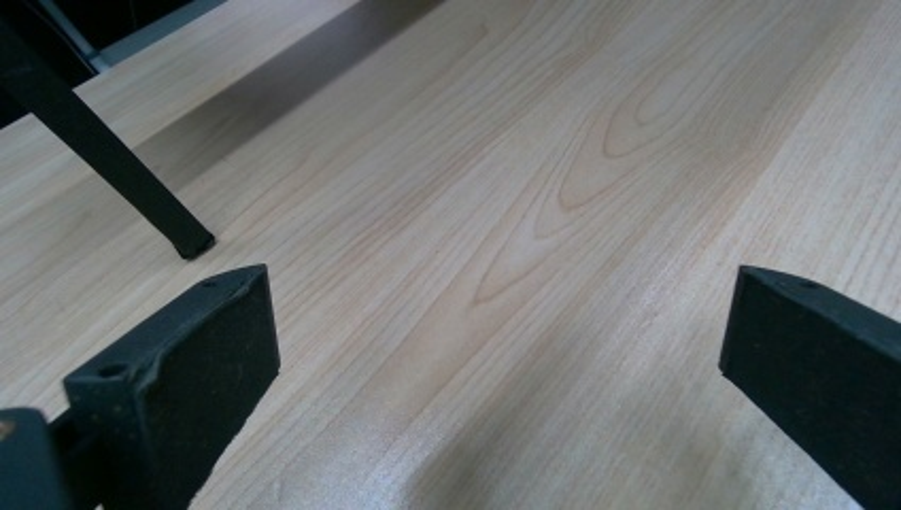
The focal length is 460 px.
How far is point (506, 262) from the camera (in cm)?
24.2
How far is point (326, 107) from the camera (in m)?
0.41
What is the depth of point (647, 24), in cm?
35.8
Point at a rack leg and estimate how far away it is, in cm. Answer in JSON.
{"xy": [117, 168], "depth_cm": 25.9}
